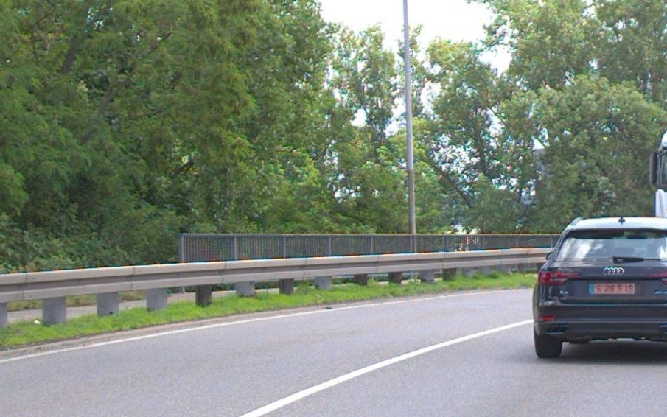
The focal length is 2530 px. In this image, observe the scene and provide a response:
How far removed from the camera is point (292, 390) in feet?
69.9

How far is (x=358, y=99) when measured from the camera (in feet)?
181

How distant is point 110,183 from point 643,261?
1998 centimetres

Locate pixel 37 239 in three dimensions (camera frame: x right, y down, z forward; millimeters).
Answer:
(-4665, 476, 40105)

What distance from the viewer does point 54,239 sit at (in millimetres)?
39544

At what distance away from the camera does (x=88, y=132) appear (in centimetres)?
4023

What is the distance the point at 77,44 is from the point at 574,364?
20939 mm

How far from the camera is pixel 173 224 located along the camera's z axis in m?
44.7

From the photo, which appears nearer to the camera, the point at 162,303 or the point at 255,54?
the point at 162,303

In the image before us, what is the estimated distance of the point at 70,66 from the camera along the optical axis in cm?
4351

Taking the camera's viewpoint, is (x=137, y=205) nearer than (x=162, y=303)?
No

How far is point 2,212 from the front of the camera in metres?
37.2

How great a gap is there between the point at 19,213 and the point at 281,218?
1812cm

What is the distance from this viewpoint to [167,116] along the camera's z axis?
43773 millimetres

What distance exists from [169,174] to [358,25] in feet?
17.3

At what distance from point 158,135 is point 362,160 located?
13.8 m

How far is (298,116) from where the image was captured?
46.7m

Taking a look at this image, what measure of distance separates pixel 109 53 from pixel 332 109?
719 centimetres

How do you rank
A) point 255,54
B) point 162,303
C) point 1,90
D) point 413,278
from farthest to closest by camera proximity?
1. point 413,278
2. point 255,54
3. point 1,90
4. point 162,303

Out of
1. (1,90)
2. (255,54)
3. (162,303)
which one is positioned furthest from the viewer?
(255,54)

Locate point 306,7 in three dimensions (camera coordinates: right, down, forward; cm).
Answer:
(-48, -366, 4654)

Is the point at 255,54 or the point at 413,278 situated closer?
the point at 255,54

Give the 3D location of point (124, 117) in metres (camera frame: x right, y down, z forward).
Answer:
(-3.38, -1.46, 41.00)
